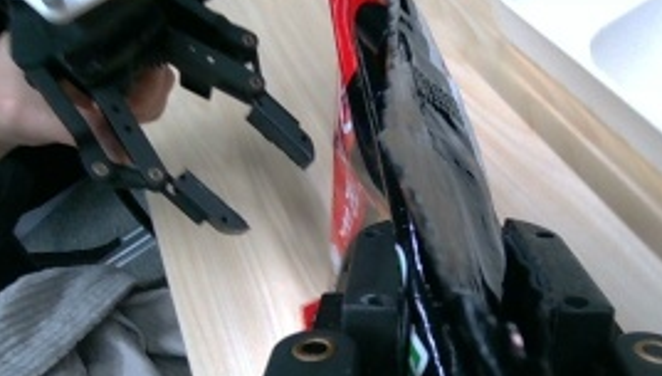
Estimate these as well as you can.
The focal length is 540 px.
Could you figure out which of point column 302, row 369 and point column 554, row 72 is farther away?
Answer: point column 554, row 72
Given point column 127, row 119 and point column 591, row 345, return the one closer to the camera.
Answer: point column 591, row 345
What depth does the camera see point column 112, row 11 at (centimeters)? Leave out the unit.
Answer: 26.4
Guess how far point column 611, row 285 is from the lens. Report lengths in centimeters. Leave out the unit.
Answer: 23.1
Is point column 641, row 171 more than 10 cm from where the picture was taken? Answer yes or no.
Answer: Yes.
